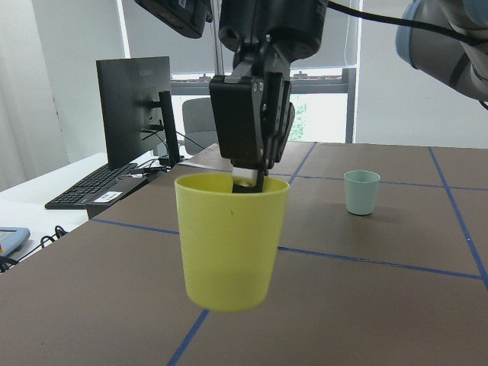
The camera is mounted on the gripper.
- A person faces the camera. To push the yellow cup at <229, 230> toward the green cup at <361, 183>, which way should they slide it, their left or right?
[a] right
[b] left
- [b] left
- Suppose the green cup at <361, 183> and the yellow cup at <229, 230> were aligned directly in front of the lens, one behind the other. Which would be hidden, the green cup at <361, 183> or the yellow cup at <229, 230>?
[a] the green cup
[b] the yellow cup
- [a] the green cup
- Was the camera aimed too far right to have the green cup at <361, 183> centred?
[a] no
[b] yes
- [a] no
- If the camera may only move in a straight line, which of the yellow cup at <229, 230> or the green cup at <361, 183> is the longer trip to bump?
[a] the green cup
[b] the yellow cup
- [a] the green cup
